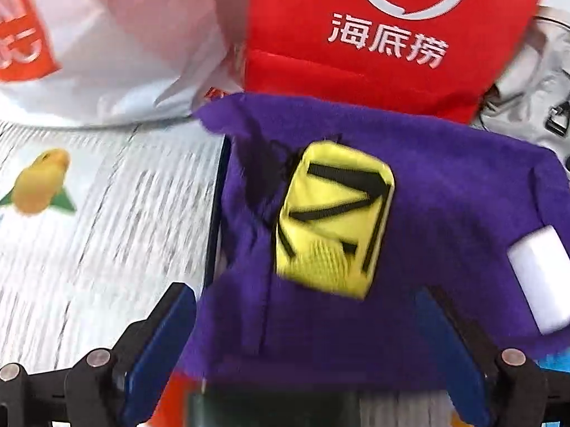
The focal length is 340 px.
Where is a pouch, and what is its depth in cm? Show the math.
Pixel: (334, 221)
Edges: (281, 205), (384, 230)
Size in the image = √((384 − 281)² + (230 − 205)²) = 106 px
Physical size ≈ 7.1 cm
Distance = focal length × physical size / size in the image = 340 × 7.1 / 106 = 22.8 cm
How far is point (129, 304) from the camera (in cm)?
19.0
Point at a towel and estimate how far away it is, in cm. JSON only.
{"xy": [452, 201], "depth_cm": 28.3}
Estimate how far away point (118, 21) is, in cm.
16.1
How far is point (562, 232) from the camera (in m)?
0.27
